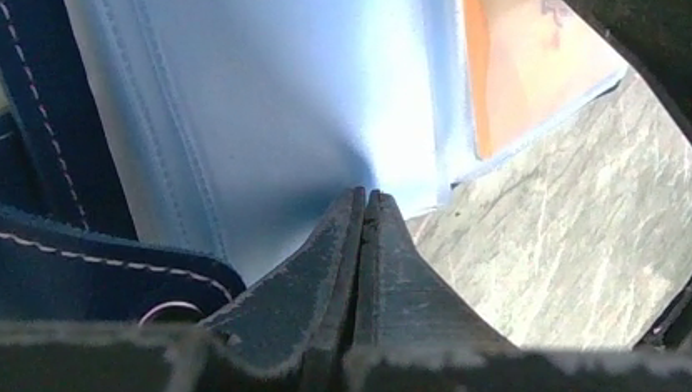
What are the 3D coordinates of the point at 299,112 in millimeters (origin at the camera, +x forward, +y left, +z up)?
(129, 8, 15)

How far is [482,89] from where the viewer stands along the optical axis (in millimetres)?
156

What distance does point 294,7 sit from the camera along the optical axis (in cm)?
11.8

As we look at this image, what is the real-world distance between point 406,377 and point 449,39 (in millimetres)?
120

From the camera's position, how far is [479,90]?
0.509 feet

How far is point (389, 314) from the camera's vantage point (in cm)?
8.5

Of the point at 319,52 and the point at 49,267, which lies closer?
the point at 49,267

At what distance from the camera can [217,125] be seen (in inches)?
4.66

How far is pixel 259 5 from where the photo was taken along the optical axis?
114mm

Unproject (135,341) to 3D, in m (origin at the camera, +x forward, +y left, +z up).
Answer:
(0.036, 0.010, -0.007)

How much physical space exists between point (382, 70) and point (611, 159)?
5.31 inches

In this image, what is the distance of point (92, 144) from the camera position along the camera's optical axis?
0.108 metres

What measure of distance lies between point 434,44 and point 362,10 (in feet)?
0.070

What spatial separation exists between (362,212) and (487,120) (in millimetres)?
48

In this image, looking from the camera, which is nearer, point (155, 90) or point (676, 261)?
point (155, 90)

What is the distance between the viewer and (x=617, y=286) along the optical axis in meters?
0.292

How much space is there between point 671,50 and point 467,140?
0.156ft

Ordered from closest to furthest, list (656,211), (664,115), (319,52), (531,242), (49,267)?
1. (49,267)
2. (319,52)
3. (531,242)
4. (664,115)
5. (656,211)

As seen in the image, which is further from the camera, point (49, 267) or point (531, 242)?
point (531, 242)

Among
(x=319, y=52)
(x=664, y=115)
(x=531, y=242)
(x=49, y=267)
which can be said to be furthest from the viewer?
(x=664, y=115)

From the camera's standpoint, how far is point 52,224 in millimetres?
94

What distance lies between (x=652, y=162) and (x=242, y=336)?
0.229m

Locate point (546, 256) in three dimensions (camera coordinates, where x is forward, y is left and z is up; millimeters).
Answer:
(238, -67, -20)
